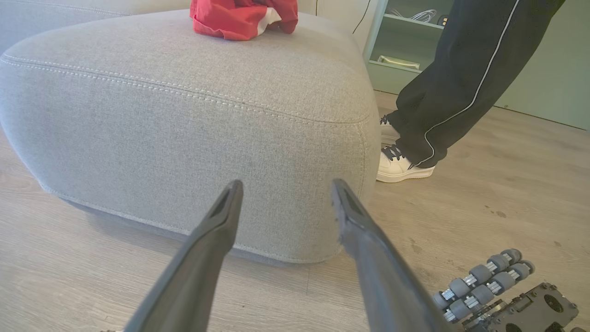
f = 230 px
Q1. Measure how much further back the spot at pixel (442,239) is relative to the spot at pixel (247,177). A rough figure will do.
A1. 319 millimeters

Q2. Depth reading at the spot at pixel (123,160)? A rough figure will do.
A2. 280 millimeters

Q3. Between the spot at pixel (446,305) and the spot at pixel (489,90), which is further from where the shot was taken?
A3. the spot at pixel (489,90)

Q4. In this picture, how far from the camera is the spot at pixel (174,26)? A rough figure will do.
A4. 337 millimeters

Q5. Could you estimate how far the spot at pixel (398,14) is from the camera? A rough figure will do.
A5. 1342 millimeters

